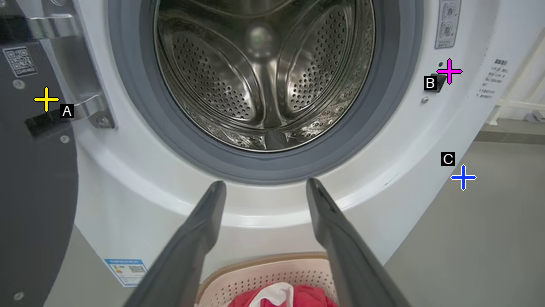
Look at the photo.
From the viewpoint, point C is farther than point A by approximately sixty-four centimetres.
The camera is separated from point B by twenty-three centimetres.
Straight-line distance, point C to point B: eighty-three centimetres.
